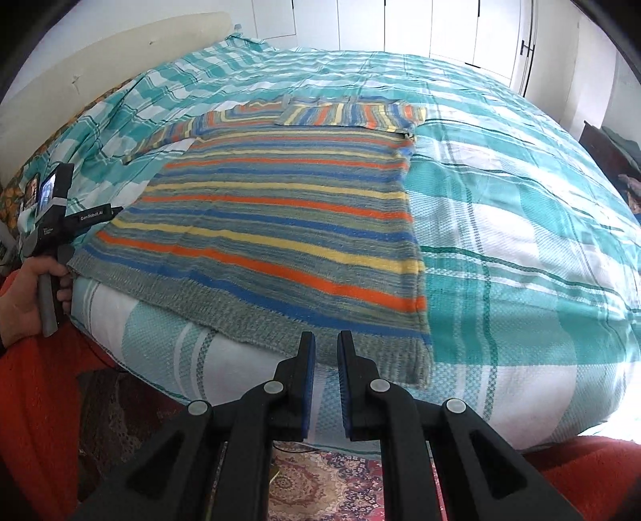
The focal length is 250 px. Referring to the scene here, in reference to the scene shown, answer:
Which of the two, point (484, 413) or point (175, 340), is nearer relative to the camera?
point (484, 413)

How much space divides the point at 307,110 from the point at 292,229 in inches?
12.58

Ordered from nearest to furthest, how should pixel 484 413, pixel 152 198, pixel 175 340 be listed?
pixel 484 413 → pixel 175 340 → pixel 152 198

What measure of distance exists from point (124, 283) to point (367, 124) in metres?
0.38

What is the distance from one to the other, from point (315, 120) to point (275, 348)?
358 millimetres

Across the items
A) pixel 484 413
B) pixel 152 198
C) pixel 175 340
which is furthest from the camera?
pixel 152 198

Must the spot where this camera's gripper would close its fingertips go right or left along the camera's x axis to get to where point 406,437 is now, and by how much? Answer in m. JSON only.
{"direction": "right", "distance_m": 0.021}

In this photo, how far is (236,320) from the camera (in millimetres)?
151

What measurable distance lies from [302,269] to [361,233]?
0.184 feet

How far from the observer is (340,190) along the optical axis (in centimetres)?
22.2

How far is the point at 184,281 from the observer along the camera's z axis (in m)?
0.17

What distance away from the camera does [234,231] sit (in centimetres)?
20.0

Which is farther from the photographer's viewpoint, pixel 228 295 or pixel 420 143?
pixel 420 143

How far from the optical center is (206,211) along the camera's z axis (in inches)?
8.68

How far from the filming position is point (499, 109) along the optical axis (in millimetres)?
407

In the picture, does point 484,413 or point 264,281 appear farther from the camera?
point 264,281

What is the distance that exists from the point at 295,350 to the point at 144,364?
12.7 cm

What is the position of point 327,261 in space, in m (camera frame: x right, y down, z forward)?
(0.003, -0.011, 0.177)

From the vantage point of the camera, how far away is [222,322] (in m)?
0.15

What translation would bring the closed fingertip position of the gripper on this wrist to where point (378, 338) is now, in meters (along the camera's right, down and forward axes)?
(0.031, -0.001, 0.008)

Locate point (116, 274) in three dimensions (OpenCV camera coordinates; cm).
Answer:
(-20.9, -0.3, 18.4)

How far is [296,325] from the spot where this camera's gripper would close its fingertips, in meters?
0.03

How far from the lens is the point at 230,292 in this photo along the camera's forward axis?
0.16m

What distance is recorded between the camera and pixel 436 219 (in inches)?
7.76

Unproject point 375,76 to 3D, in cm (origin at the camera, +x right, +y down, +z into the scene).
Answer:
(15.1, -58.5, 53.4)

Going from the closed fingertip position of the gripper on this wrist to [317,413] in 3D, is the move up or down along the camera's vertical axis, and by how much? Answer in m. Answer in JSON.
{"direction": "down", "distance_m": 0.036}

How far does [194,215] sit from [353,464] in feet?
1.96
